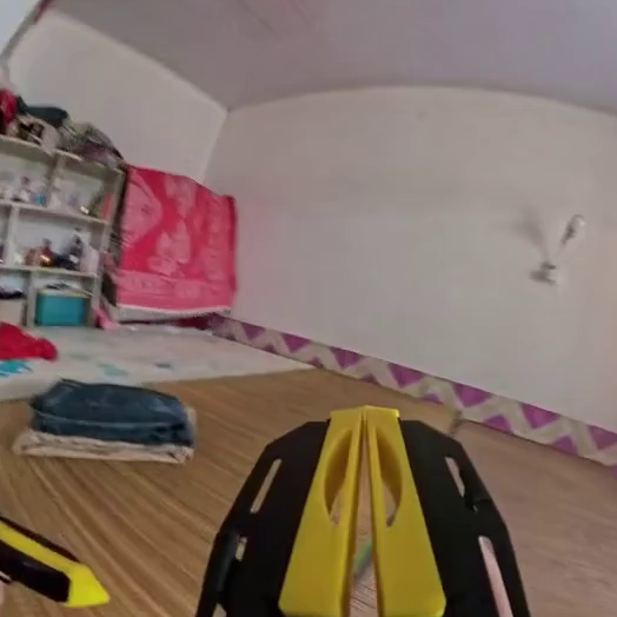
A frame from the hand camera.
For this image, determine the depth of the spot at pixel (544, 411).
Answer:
189 cm
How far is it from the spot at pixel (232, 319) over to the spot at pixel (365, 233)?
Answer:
165 cm
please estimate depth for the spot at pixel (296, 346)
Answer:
312 cm
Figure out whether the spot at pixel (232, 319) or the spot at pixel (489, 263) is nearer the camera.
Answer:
the spot at pixel (489, 263)
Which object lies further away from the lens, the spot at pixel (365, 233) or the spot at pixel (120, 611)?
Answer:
the spot at pixel (365, 233)
